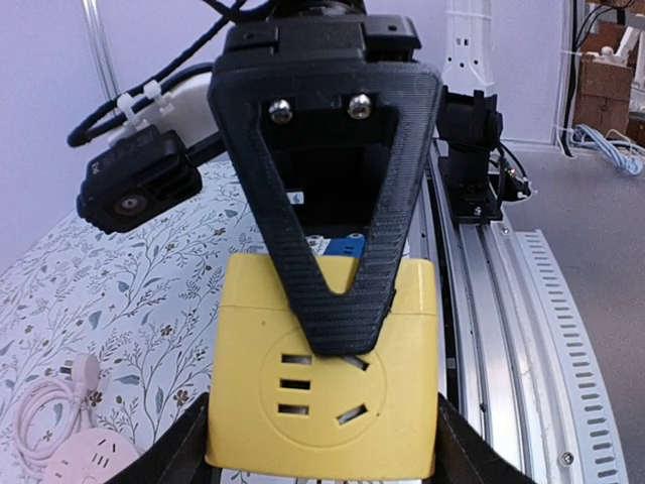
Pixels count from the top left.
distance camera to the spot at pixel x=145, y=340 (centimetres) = 31.6
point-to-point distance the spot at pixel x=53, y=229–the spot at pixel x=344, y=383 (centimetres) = 75.7
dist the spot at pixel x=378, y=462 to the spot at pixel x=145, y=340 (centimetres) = 32.0
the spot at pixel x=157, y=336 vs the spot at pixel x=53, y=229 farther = spot at pixel x=53, y=229
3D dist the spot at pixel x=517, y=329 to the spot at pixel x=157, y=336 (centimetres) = 35.1
